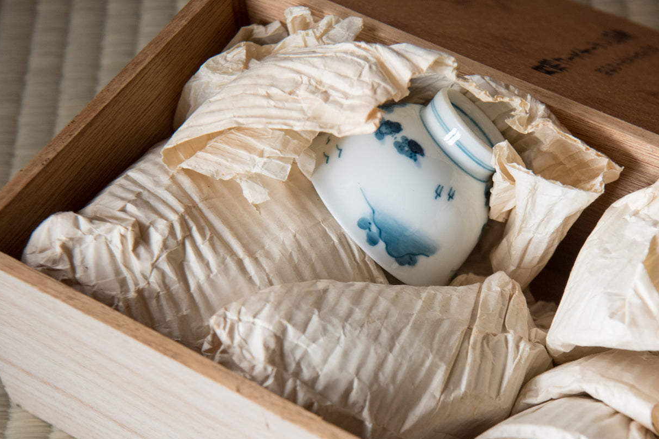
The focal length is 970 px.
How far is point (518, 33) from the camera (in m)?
0.427
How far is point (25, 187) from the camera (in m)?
0.313
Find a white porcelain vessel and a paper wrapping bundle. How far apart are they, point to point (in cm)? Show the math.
White porcelain vessel: at (412, 185), depth ≈ 33.2 cm
Paper wrapping bundle: at (349, 96), depth ≈ 32.6 cm
Gap across the image ≈ 3.7 cm
Depth gap = 33.2 - 32.6 = 0.6 cm
Straight-line distance = √(gap across the image² + depth gap²) = √(3.7² + 0.6²) = 3.7 cm
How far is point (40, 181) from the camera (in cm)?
31.9
